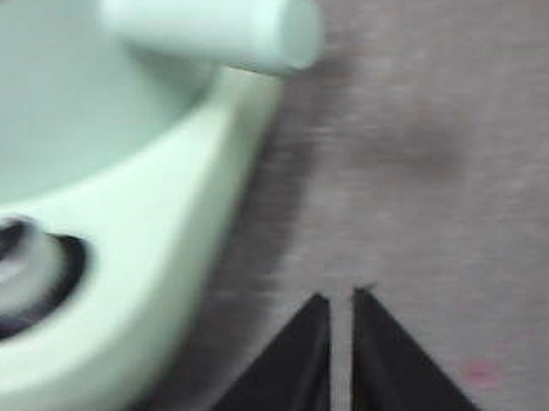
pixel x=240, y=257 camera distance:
13.3 inches
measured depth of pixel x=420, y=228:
12.5 inches
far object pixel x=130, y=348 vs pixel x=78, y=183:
Pixel x=78, y=183
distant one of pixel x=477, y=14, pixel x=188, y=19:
Pixel x=477, y=14
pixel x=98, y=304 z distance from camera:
10.0 inches
